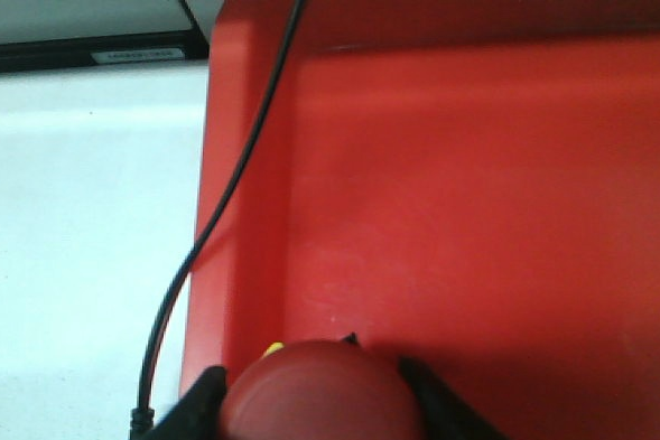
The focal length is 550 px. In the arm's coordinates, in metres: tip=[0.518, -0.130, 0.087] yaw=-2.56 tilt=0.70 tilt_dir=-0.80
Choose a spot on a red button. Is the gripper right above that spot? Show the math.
Red button: at (322, 437)
Going straight down, the gripper lands at: (319, 405)
Offset right in the image ≈ 0.004 m
Offset up in the image ≈ -0.006 m
Image right, in the arm's axes = (cos(yaw), sin(yaw)) = (cos(-2.56), sin(-2.56)) = (-0.836, -0.549)
Image up, in the arm's axes = (-sin(yaw), cos(yaw)) = (0.549, -0.836)
Move = offset right × image right + offset up × image up = 0.004 × (-0.836, -0.549) + (-0.006) × (0.549, -0.836) = (-0.007, 0.003) m
New position = tip + move = (0.518, -0.130) + (-0.007, 0.003) = (0.511, -0.127) m
Length of the move = √((-0.007)² + 0.003²) = 0.008 m
Lined up (within 0.02 m)? 0.008 < 0.02, so yes
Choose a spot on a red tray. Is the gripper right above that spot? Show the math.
Red tray: at (491, 224)
Going straight down, the gripper lands at: (319, 405)
Offset right in the image ≈ 0.051 m
Offset up in the image ≈ 0.060 m
Image right, in the arm's axes = (cos(yaw), sin(yaw)) = (cos(-2.56), sin(-2.56)) = (-0.836, -0.549)
Image up, in the arm's axes = (-sin(yaw), cos(yaw)) = (0.549, -0.836)
Move = offset right × image right + offset up × image up = 0.051 × (-0.836, -0.549) + 0.060 × (0.549, -0.836) = (-0.010, -0.078) m
New position = tip + move = (0.518, -0.130) + (-0.010, -0.078) = (0.508, -0.208) m
Length of the move = √((-0.010)² + (-0.078)²) = 0.079 m
Lined up (within 0.02 m)? 0.079 ≥ 0.02, so no
